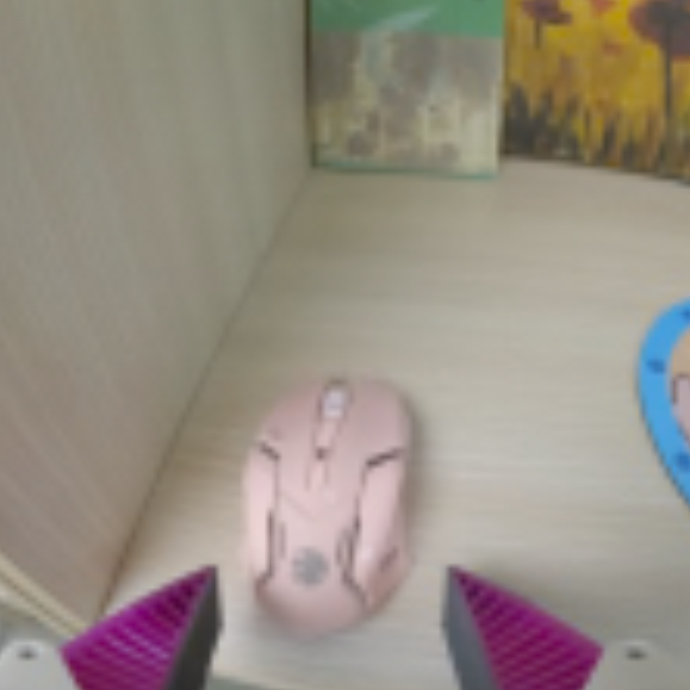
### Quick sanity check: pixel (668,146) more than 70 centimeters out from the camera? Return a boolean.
False

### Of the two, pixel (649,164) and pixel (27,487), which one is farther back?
pixel (649,164)

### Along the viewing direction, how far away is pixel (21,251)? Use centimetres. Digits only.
15.0

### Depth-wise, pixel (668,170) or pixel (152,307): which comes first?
pixel (152,307)

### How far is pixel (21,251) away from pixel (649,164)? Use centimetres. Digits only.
52.3

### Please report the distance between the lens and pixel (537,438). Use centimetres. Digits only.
25.3

